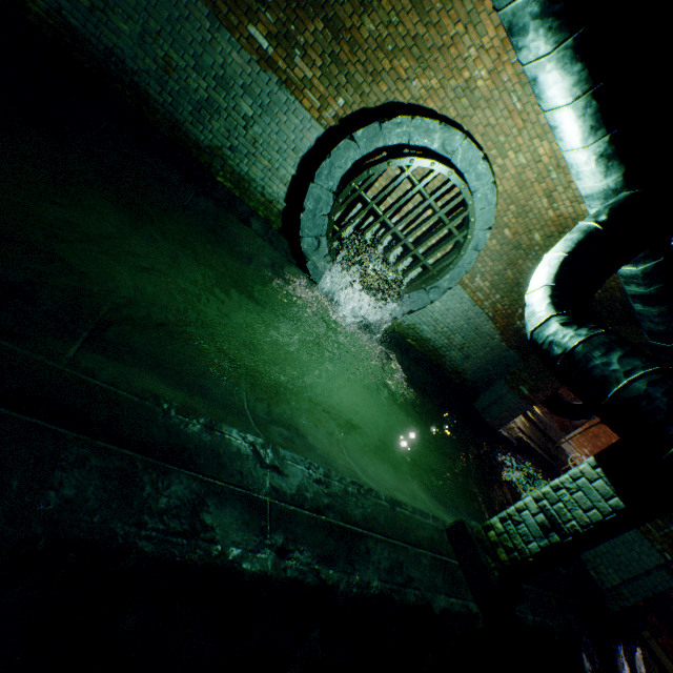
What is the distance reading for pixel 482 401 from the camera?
910cm

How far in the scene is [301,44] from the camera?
14.7ft

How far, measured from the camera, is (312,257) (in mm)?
5922

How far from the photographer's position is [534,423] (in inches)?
748

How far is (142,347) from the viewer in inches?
98.7

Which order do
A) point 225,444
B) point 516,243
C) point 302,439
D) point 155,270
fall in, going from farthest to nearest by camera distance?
point 516,243, point 155,270, point 302,439, point 225,444

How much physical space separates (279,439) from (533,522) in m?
2.34

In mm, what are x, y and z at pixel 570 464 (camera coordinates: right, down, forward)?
(13678, 7469, 19672)

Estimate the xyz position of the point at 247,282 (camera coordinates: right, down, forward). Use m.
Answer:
(-1.29, -0.79, 4.90)

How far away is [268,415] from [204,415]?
986mm

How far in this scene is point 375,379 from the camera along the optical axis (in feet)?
20.5

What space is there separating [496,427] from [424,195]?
6.71 m

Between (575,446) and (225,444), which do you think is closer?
(225,444)

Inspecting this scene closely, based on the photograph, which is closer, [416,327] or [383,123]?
[383,123]

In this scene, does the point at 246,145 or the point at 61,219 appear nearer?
the point at 61,219

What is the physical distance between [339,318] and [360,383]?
4.57ft

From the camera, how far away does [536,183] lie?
5.47 meters

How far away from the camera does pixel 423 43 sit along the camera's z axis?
14.4 ft

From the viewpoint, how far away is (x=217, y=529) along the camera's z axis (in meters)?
1.65

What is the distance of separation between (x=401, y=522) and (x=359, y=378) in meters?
3.19

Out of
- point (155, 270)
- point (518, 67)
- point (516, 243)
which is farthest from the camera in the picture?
point (516, 243)

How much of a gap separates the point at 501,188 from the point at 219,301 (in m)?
4.97

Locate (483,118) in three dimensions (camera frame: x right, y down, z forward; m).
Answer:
(2.14, -3.18, 4.91)
